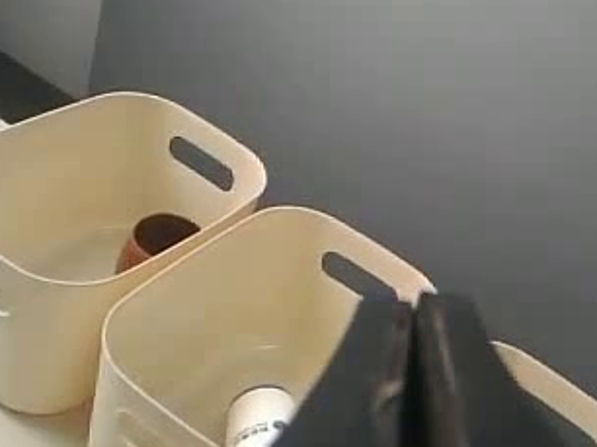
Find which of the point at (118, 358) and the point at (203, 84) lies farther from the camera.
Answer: The point at (203, 84).
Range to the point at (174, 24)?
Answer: About 127.4 cm.
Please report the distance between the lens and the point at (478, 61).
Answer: About 98.9 cm.
